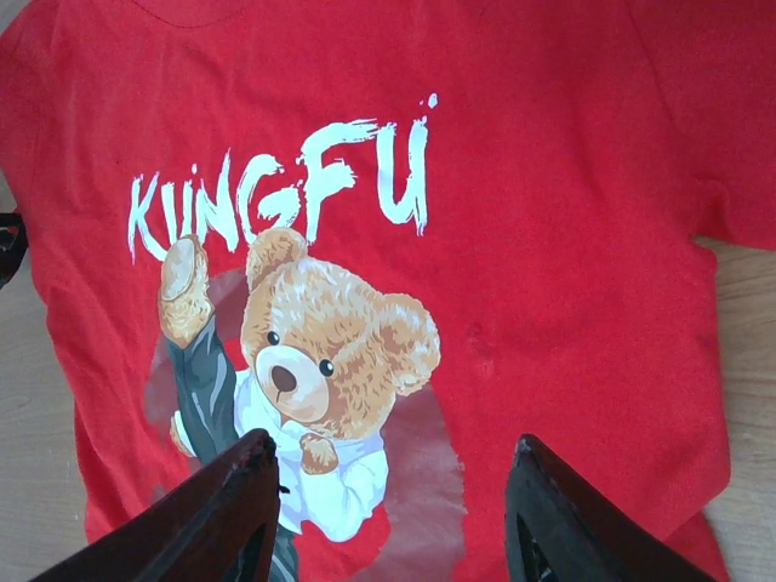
**Question:** Relative to the gripper's fingertips, what are the x, y and z of the bear? Camera axes x right, y down, z forward; units millimetres.
**Answer:** -30, 0, 160

